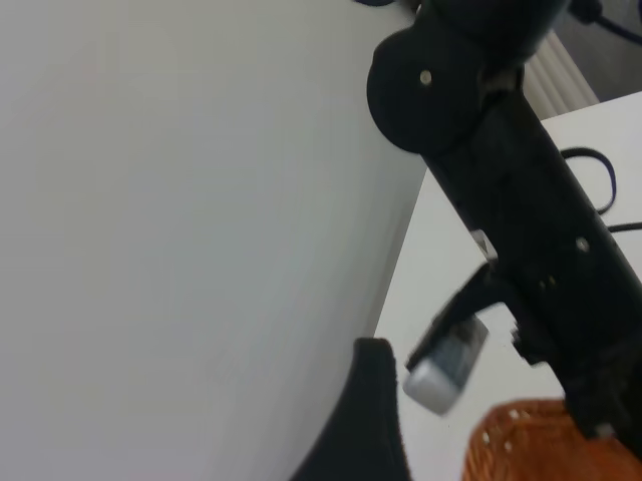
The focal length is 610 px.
### Roughly how far is point (335, 181) from point (214, 56) in the actual scene? (in cm) Tell me briefly.
The Euclidean distance from point (335, 181) to point (214, 56) measures 25.0 cm.

### Is point (147, 188) in excess of 100 cm from the lens?
no

### From the camera, how far is point (294, 350)? (in cm) Use a full sentence.
From the viewpoint of this photo, point (294, 350) is 79.5 cm away.

### If I'm looking through this camera, how far away is point (314, 72)? (in cm) Tell me briefly.
In camera coordinates, point (314, 72) has a depth of 90.2 cm.

### depth from camera for point (214, 56)
(in cm) Tell me briefly.
Judging by eye, point (214, 56) is 76.2 cm from the camera.

### How far apart, point to point, are point (147, 188) and point (262, 113)? (in cm) Tell me briefly.
The 3D distance between point (147, 188) and point (262, 113) comes to 21.3 cm.

### Could you check which is nearer to the camera, point (591, 124) or point (335, 181)? Use a full sentence.
Comparing point (591, 124) with point (335, 181), the nearer to the camera is point (591, 124).

